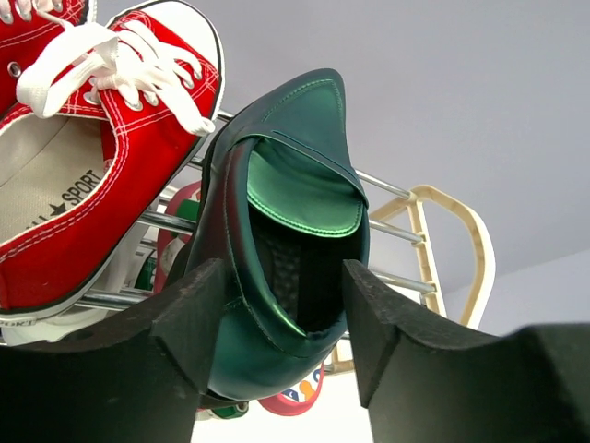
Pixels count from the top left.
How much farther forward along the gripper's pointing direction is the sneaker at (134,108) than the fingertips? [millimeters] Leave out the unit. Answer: 76
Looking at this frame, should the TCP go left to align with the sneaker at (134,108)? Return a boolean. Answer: true
